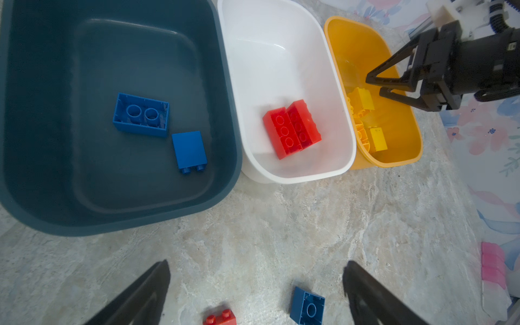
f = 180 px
Out of the red lego at (284,140) and the white container at (282,70), the one further from the camera is the white container.
A grasp on the red lego at (284,140) requires a jaw opening of about 38 mm.
From where the picture was taken, the blue lego at (139,114) is about 189 mm away.
Going straight from the white container at (282,70) to the blue lego at (139,114) covers 229 mm.
